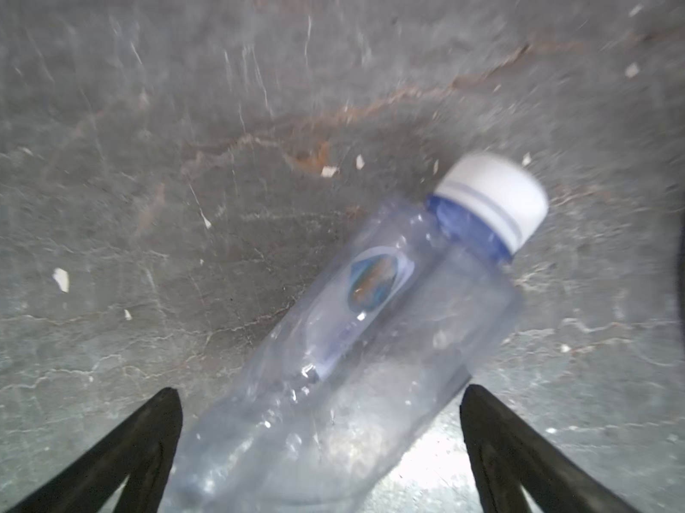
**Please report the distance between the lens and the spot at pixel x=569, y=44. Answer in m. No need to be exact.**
That's 0.13 metres.

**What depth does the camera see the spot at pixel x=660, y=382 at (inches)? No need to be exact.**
Roughly 5 inches from the viewpoint.

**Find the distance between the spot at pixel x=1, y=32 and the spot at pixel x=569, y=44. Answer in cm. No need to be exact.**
approx 26 centimetres

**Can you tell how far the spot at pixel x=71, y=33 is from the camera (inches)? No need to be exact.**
The camera is 5 inches from the spot at pixel x=71, y=33.

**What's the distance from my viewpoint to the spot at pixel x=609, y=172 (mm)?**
Estimated at 133 millimetres.

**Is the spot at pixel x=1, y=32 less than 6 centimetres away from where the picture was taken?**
no

